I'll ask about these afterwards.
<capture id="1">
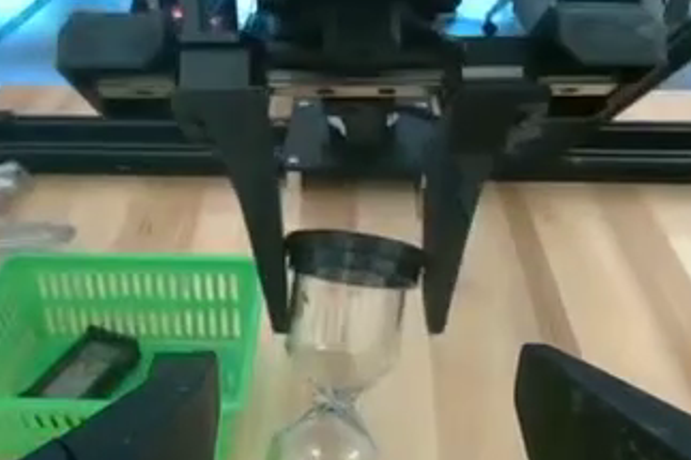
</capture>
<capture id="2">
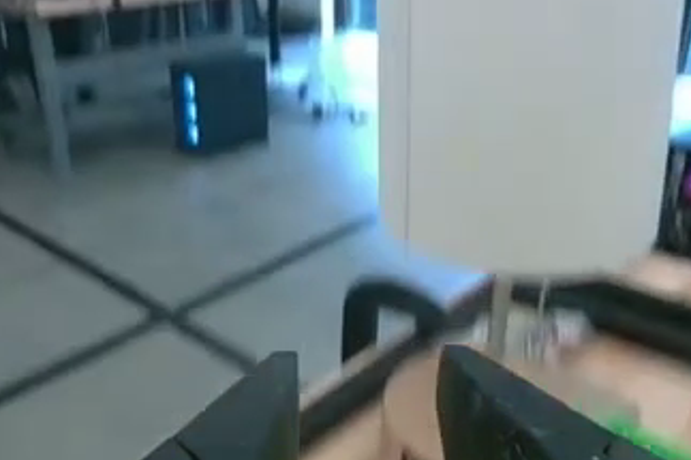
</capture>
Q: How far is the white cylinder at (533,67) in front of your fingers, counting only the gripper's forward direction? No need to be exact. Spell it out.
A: Twenty-two centimetres
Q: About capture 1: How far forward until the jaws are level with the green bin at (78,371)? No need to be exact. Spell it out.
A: Twenty-four centimetres
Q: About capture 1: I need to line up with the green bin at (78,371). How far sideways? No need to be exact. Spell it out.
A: Left fourteen centimetres
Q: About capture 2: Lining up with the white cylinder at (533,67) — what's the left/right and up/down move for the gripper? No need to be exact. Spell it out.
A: Right nine centimetres; up three centimetres
